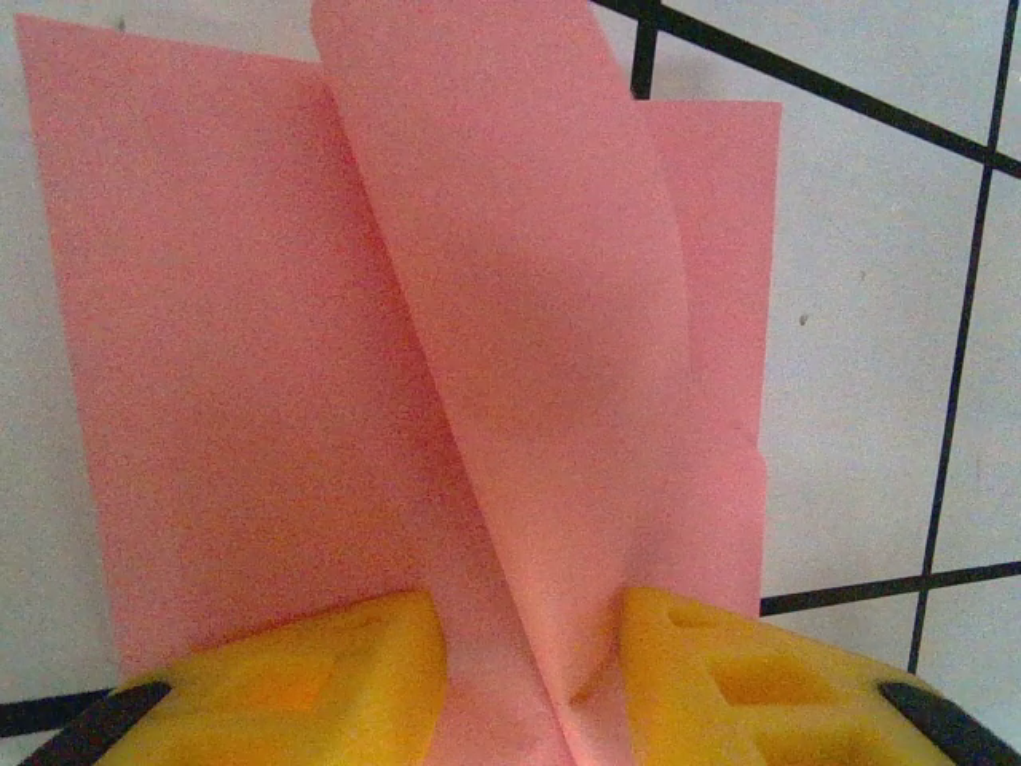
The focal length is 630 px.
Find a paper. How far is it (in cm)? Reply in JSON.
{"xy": [571, 262], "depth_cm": 8.2}
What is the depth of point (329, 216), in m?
0.073
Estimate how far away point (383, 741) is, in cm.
6.8
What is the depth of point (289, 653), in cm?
7.0
